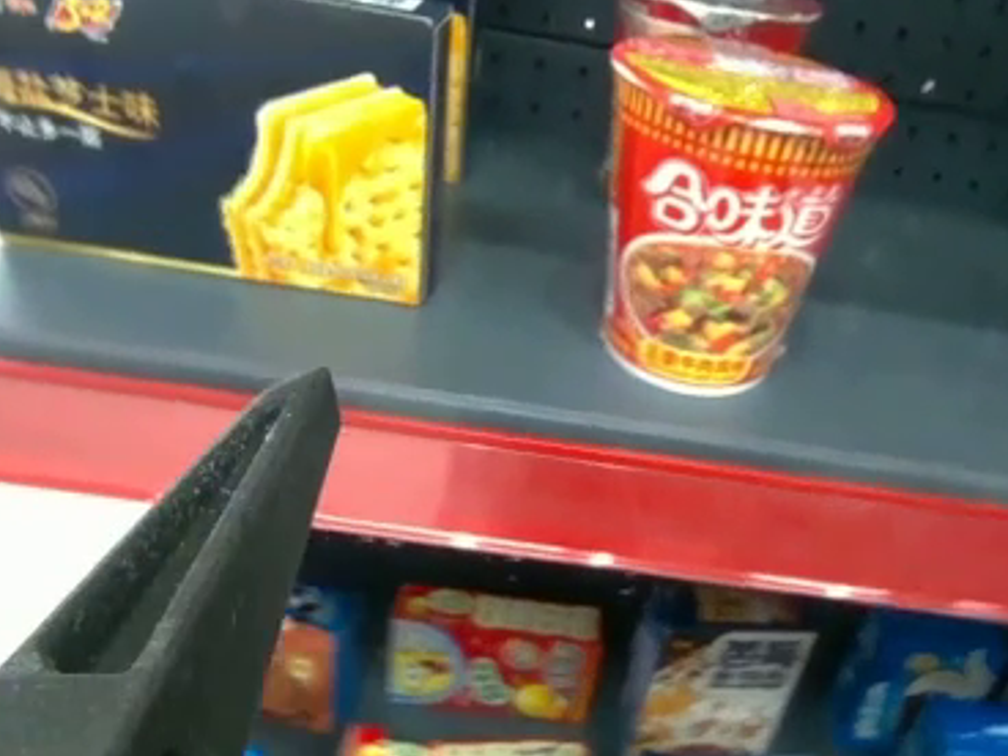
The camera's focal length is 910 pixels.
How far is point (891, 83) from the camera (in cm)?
51.3
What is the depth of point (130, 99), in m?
0.295
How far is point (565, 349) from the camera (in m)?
0.338
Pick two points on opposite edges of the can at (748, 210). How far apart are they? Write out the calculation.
Real size ≈ 11.9 cm
Edge pixels: (743, 386), (754, 47)
Apparent size = √((754 - 743)² + (386 - 47)²) = 339 px
